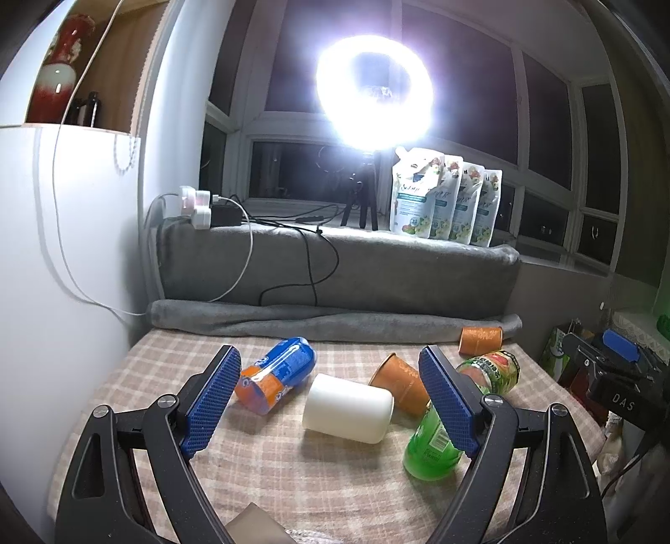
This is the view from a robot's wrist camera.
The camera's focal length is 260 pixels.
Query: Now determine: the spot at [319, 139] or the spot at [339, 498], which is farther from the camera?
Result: spot at [319, 139]
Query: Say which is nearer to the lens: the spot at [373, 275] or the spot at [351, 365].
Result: spot at [351, 365]
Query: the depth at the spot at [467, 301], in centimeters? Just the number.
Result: 52.9
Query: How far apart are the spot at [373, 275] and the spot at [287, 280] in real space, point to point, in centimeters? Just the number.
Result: 16.5
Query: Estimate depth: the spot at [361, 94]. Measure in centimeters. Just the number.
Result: 47.4
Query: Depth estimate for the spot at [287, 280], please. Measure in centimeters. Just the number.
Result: 48.2
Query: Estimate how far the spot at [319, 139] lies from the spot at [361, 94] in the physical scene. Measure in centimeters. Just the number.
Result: 64.4
